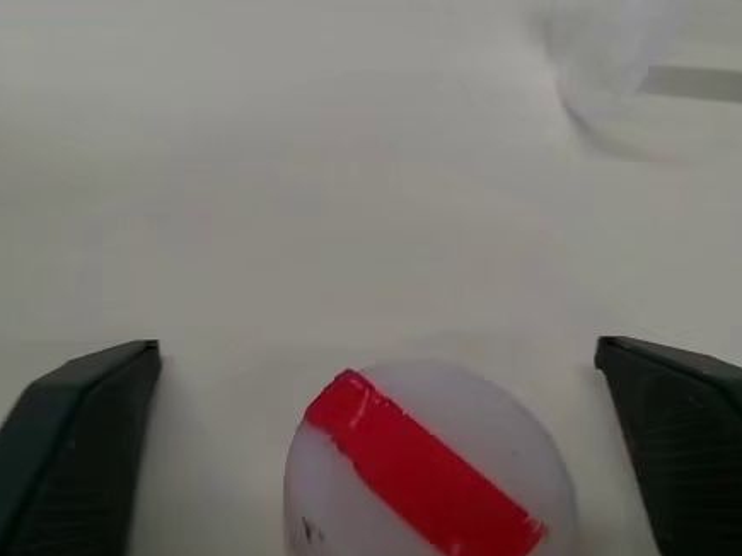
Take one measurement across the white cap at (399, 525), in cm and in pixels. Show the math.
Real size ≈ 3.4 cm
Edges: (285, 525), (575, 525)
Size in the image = 575 - 285 = 290 px
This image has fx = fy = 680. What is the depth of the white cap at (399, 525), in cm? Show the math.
Distance from the camera = focal length × real size / size in the image = 680 × 3.4 / 290 = 8.0 cm
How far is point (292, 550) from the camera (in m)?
0.084
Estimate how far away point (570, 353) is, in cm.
11.4
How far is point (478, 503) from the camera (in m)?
0.079
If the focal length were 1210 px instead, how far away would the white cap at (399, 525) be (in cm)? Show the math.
Distance from the camera = focal length × real size / size in the image = 1210 × 3.4 / 290 = 14.2 cm
